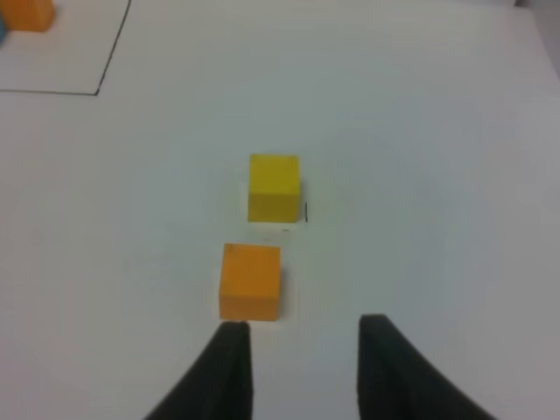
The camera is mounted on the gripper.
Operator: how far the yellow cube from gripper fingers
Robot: 29.9 cm
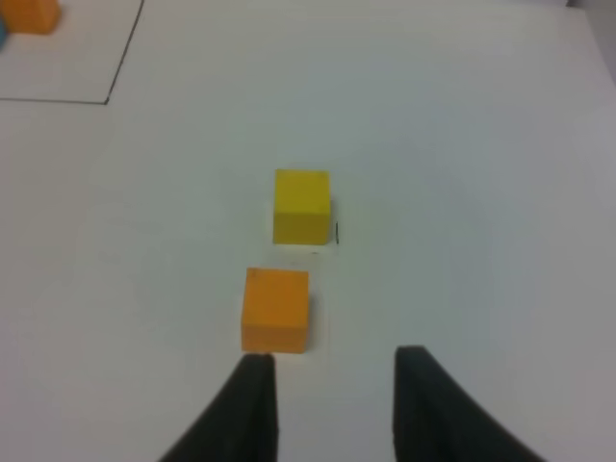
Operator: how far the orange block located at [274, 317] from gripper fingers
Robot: 24.1 cm
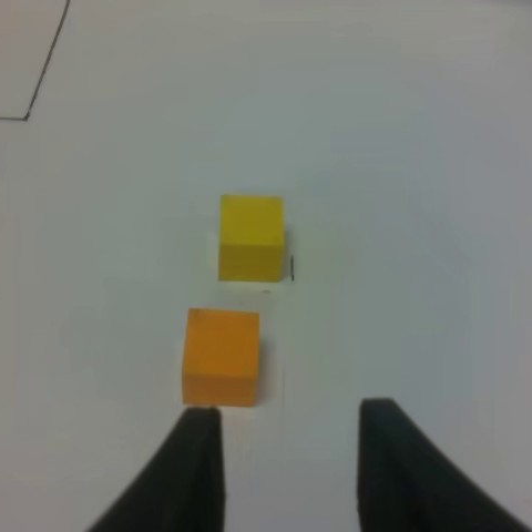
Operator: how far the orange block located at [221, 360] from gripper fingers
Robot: 24.3 cm
